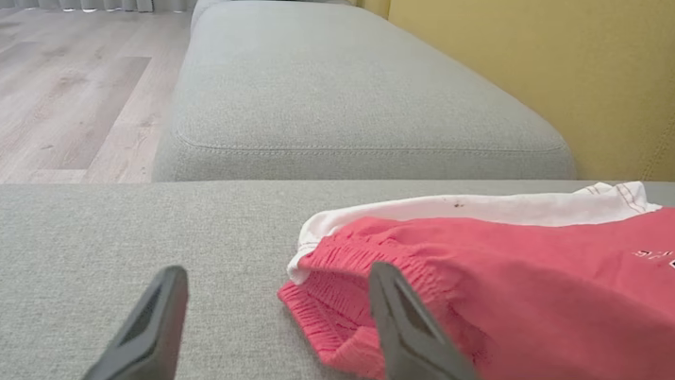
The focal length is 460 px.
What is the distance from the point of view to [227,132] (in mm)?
559

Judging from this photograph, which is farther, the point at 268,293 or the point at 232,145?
the point at 232,145

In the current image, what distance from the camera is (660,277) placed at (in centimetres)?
25.6

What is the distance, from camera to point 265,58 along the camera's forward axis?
2.566ft

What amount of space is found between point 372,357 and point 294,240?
13.5 centimetres

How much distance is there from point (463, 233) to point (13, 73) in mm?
2191

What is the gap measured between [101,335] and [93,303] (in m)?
0.026

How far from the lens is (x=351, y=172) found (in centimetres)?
57.1

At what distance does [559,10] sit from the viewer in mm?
774

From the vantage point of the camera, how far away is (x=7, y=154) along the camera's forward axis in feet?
3.848

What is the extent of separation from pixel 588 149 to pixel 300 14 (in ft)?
2.568

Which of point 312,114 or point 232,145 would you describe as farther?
point 312,114

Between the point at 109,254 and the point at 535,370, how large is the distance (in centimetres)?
23.8

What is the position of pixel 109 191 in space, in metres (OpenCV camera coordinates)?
(-0.190, 0.000, 0.364)

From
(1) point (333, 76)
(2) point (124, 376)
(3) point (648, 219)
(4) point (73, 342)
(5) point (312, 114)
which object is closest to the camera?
(2) point (124, 376)

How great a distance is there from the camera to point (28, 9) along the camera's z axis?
10.224 feet

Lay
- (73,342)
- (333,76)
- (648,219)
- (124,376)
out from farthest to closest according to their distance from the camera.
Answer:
(333,76) > (648,219) > (73,342) > (124,376)

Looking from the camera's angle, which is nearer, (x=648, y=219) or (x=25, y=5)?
(x=648, y=219)

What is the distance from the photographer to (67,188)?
0.363 meters

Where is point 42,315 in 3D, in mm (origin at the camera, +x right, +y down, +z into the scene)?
(-155, 65, 219)

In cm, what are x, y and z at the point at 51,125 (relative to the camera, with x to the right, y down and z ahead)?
(-90.3, -21.1, 137.5)

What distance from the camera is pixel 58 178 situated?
107.9cm

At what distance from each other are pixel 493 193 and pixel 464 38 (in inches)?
28.93
